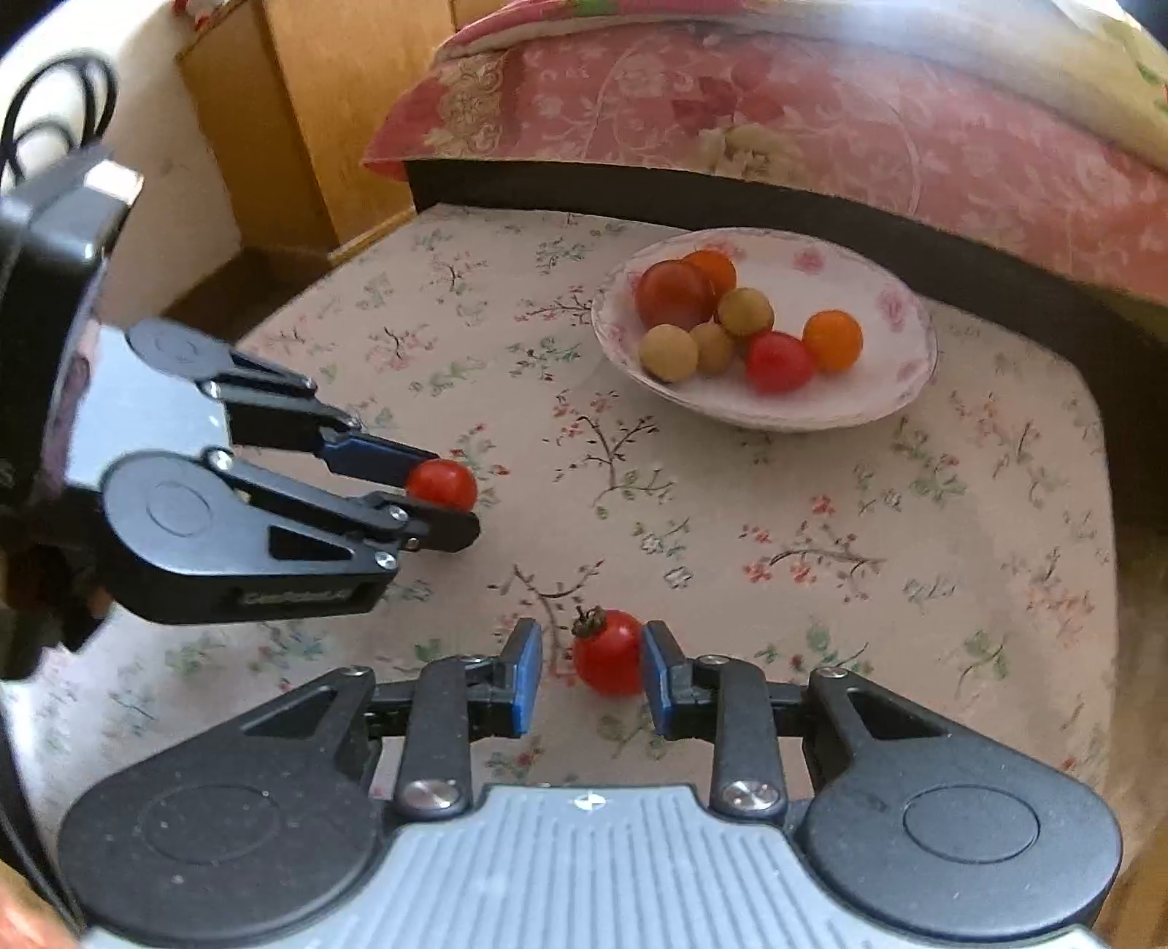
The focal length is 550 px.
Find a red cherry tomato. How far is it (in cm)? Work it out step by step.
Position in the image: (444, 482)
Opposite edges: (411, 472), (477, 492)
Apparent size = √((477 − 411)² + (492 − 472)²) = 69 px
Physical size ≈ 2.8 cm
Distance = focal length × physical size / apparent size = 550 × 2.8 / 69 = 22.3 cm
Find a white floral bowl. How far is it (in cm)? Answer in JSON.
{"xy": [804, 274], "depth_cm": 29.8}
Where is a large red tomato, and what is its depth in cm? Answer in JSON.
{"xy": [675, 291], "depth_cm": 26.0}
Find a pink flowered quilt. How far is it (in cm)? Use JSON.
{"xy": [931, 143], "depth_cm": 22.8}
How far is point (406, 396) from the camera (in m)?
0.29
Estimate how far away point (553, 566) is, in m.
0.22
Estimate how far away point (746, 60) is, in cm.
26.2
